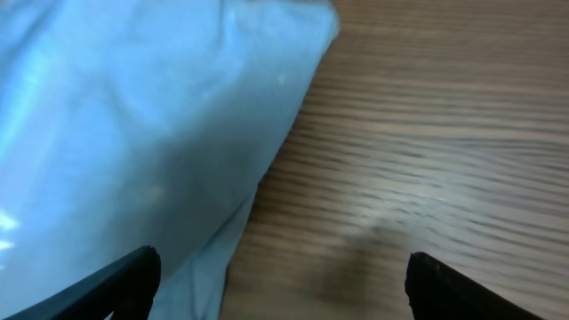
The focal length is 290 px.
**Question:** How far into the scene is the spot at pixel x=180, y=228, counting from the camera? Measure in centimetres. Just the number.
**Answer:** 14

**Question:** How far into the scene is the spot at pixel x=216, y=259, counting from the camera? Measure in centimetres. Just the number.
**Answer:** 14

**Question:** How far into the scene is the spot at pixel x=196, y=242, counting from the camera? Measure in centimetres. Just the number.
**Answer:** 14

